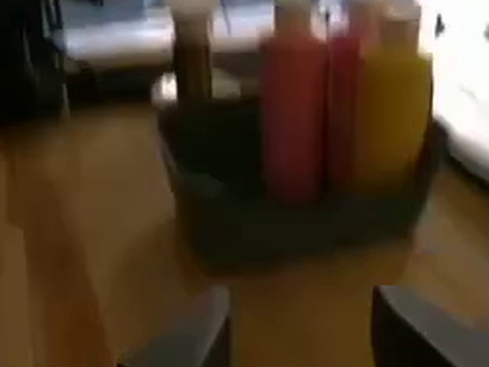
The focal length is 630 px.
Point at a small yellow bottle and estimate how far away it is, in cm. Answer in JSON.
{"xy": [398, 74], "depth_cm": 40.7}
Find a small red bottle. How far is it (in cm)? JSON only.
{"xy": [293, 47], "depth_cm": 44.3}
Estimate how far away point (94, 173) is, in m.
0.569
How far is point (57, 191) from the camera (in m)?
0.544
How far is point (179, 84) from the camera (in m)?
0.660
